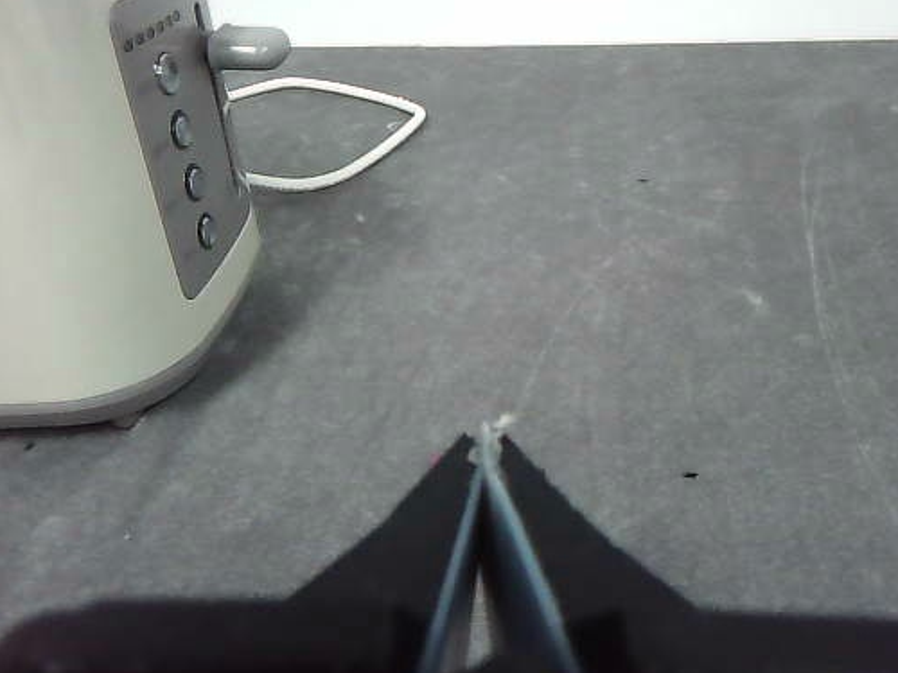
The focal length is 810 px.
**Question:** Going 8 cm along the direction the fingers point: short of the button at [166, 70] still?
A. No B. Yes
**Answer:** B

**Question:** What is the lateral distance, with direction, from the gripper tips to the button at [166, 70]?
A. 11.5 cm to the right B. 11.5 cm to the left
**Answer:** B

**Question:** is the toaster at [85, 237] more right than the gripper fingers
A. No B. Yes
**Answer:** A

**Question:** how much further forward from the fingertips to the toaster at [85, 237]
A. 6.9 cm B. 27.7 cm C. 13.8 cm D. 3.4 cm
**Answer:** C

